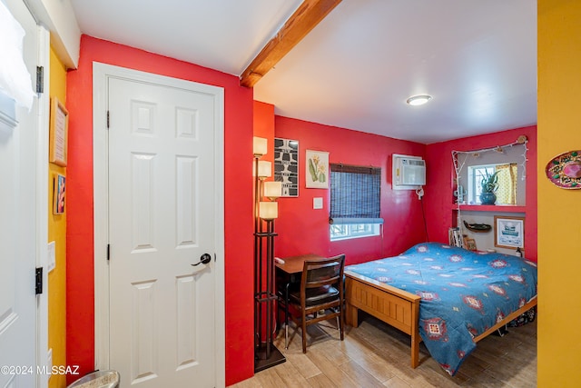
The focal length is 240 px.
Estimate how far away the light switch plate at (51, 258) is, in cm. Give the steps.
Edge pixels: (51, 241), (51, 271)
Real size ≈ 14.2 cm
Apparent size = 271 - 241 = 30 px
Distance from the camera = focal length · real size / apparent size = 240 · 14.2 / 30 = 113.6 cm
